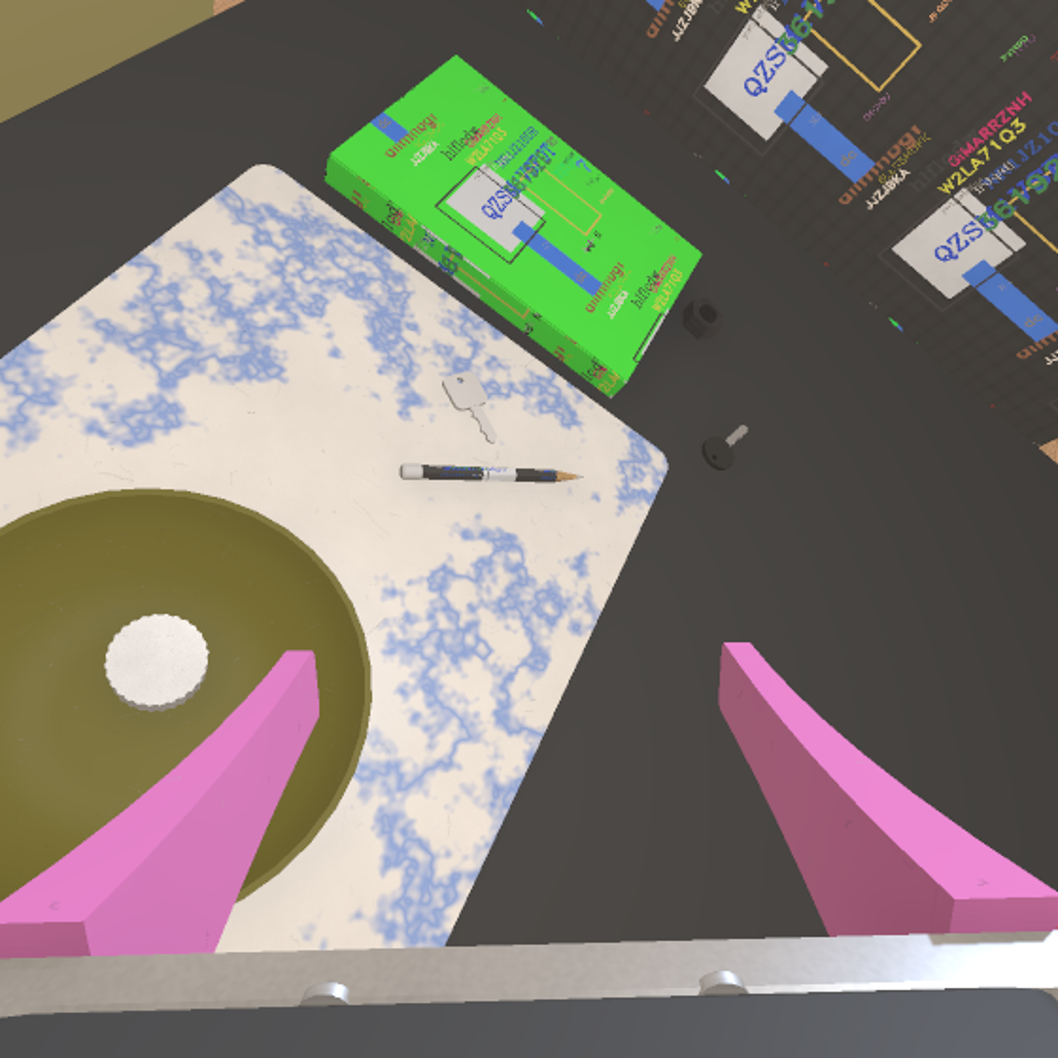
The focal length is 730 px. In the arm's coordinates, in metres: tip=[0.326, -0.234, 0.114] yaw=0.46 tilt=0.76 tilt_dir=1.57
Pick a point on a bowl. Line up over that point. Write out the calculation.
Bowl: at (121, 747)
Spot straight below the gripper: (347, 763)
Gap right in the image ≈ -0.085 m
Gap up in the image ≈ 0.009 m
Image right, in the arm's axes = (cos(yaw), sin(yaw)) = (cos(0.46), sin(0.46)) = (0.896, 0.444)
Image up, in the arm's axes = (-sin(yaw), cos(yaw)) = (-0.444, 0.896)
Move = gap right × image right + gap up × image up = -0.085 × (0.896, 0.444) + 0.009 × (-0.444, 0.896) = (-0.080, -0.030) m
New position = tip + move = (0.326, -0.234) + (-0.080, -0.030) = (0.246, -0.264) m
Length of the move = √((-0.080)² + (-0.030)²) = 0.085 m
Lined up already (within 0.02 m)? 0.085 ≥ 0.02, so no
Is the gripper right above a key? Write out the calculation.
Key: at (469, 399)
Spot straight below the gripper: (347, 763)
Gap right in the image ≈ 0.061 m
Gap up in the image ≈ 0.210 m
Image right, in the arm's axes = (cos(yaw), sin(yaw)) = (cos(0.46), sin(0.46)) = (0.896, 0.444)
Image up, in the arm's axes = (-sin(yaw), cos(yaw)) = (-0.444, 0.896)
Move = gap right × image right + gap up × image up = 0.061 × (0.896, 0.444) + 0.210 × (-0.444, 0.896) = (-0.039, 0.215) m
New position = tip + move = (0.326, -0.234) + (-0.039, 0.215) = (0.287, -0.019) m
Length of the move = √((-0.039)² + 0.215²) = 0.219 m
Lined up (within 0.02 m)? 0.219 ≥ 0.02, so no
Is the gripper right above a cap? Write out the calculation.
Cap: at (157, 662)
Spot straight below the gripper: (347, 763)
Gap right in the image ≈ -0.077 m
Gap up in the image ≈ 0.040 m
Image right, in the arm's axes = (cos(yaw), sin(yaw)) = (cos(0.46), sin(0.46)) = (0.896, 0.444)
Image up, in the arm's axes = (-sin(yaw), cos(yaw)) = (-0.444, 0.896)
Move = gap right × image right + gap up × image up = -0.077 × (0.896, 0.444) + 0.040 × (-0.444, 0.896) = (-0.087, 0.002) m
New position = tip + move = (0.326, -0.234) + (-0.087, 0.002) = (0.239, -0.232) m
Length of the move = √((-0.087)² + 0.002²) = 0.087 m
Lined up (within 0.02 m)? 0.087 ≥ 0.02, so no
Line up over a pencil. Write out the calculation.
Pencil: at (482, 473)
Spot straight below the gripper: (347, 763)
Gap right in the image ≈ 0.068 m
Gap up in the image ≈ 0.159 m
Image right, in the arm's axes = (cos(yaw), sin(yaw)) = (cos(0.46), sin(0.46)) = (0.896, 0.444)
Image up, in the arm's axes = (-sin(yaw), cos(yaw)) = (-0.444, 0.896)
Move = gap right × image right + gap up × image up = 0.068 × (0.896, 0.444) + 0.159 × (-0.444, 0.896) = (-0.010, 0.173) m
New position = tip + move = (0.326, -0.234) + (-0.010, 0.173) = (0.316, -0.061) m
Length of the move = √((-0.010)² + 0.173²) = 0.173 m
Lined up already (within 0.02 m)? 0.173 ≥ 0.02, so no
